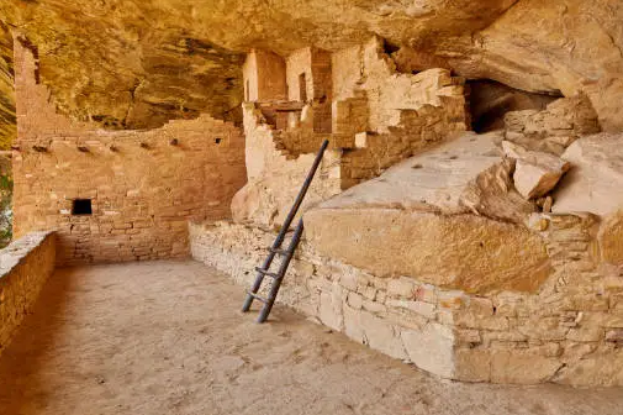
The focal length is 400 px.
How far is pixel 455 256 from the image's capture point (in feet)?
9.66

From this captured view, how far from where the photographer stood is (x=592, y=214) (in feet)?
9.31

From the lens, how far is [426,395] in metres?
2.87

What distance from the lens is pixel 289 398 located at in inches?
114

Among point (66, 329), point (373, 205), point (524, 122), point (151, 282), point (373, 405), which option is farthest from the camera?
point (151, 282)

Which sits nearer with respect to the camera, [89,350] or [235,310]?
[89,350]

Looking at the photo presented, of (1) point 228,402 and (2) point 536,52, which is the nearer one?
(1) point 228,402

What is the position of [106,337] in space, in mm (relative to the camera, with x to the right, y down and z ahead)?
(-2053, 1301, 4116)

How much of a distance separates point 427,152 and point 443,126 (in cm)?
60

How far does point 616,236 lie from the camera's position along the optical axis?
2767 mm

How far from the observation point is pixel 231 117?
12542 millimetres

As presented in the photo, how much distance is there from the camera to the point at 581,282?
2832mm

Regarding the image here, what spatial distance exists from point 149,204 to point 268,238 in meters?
4.63

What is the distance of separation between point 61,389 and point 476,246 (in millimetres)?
3256

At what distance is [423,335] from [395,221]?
0.91 m

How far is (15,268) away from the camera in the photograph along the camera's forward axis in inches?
170

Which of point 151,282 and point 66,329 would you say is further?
point 151,282

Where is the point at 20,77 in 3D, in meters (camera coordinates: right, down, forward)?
(-6.22, -2.79, 8.56)

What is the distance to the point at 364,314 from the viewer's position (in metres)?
3.71

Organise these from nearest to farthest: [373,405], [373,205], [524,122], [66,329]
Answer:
1. [373,405]
2. [373,205]
3. [66,329]
4. [524,122]

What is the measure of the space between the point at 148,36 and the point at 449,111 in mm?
6819

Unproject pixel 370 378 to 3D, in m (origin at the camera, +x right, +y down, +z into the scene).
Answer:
(0.46, 1.31, 3.14)

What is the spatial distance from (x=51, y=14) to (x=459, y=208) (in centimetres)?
917
